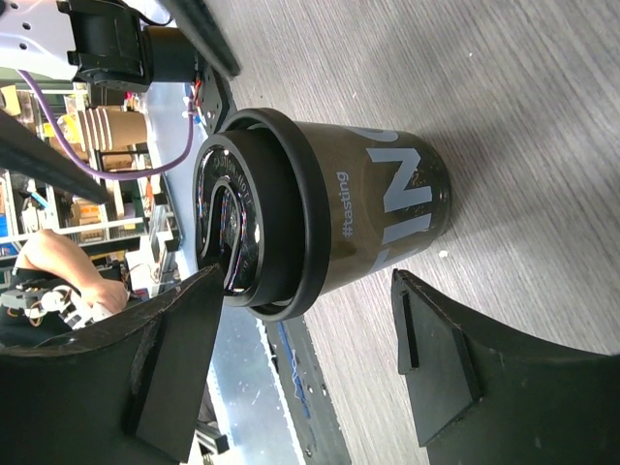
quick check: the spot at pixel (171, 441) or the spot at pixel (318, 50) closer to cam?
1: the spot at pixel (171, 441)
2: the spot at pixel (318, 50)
1
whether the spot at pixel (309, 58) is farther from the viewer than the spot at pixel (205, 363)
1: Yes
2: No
1
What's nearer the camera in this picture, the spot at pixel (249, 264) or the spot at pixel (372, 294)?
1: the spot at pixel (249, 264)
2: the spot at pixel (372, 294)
1
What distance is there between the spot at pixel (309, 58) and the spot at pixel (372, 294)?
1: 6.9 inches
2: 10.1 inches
1
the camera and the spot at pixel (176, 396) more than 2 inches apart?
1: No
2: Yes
2
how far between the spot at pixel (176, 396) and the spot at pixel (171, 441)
0.4 inches.
